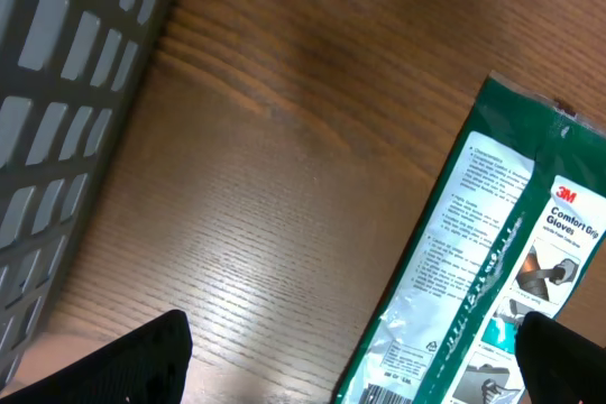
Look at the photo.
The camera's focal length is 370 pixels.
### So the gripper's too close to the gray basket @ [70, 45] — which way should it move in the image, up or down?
Down

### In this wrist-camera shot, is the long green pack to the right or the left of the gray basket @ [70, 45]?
Right

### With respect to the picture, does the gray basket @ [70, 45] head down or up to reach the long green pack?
Down

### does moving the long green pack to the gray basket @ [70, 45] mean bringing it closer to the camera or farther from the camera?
Closer

